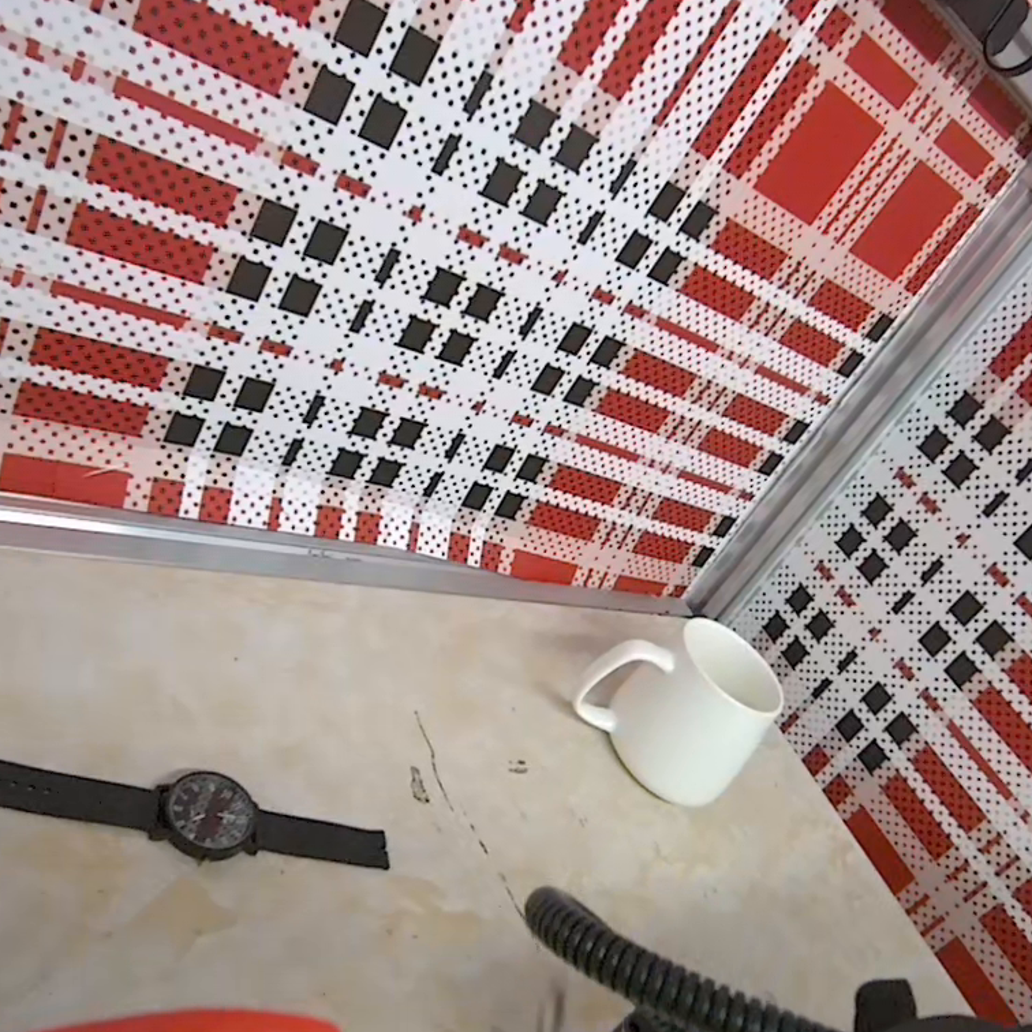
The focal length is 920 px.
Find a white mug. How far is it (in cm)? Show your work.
Location: (694, 707)
Opposite edges: (622, 762), (744, 641)
Size in pixels = √((744 - 622)² + (762 - 641)²) = 172 px
True size ≈ 11.5 cm
Distance from the camera = focal length · true size / size in pixels = 920 · 11.5 / 172 = 61.5 cm
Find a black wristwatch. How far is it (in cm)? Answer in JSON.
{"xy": [202, 815], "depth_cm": 40.4}
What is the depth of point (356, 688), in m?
0.524
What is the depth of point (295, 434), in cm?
58.7
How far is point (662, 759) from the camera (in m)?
0.590
